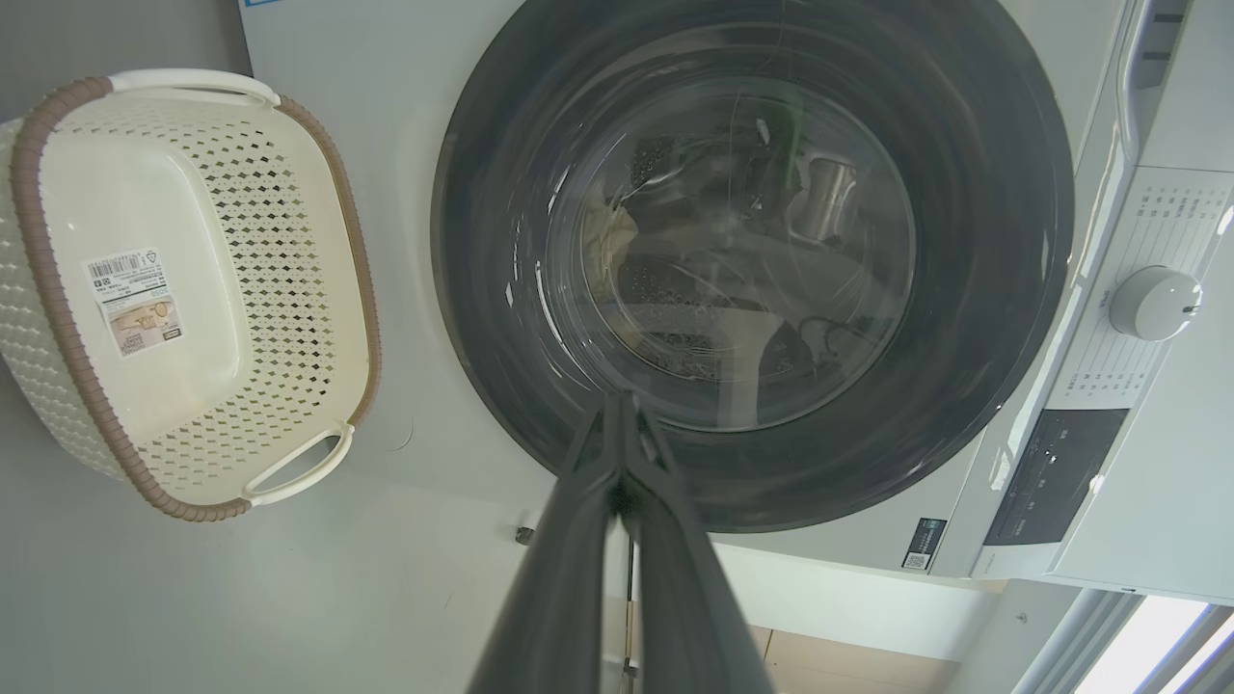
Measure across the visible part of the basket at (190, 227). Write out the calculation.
Actual span ≈ 29.0 cm
Opposite edges: (190, 68), (190, 520)
Span in pixels = 520 - 68 = 452 px
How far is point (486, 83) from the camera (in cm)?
36.0
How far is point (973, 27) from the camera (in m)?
0.285
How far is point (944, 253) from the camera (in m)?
0.353
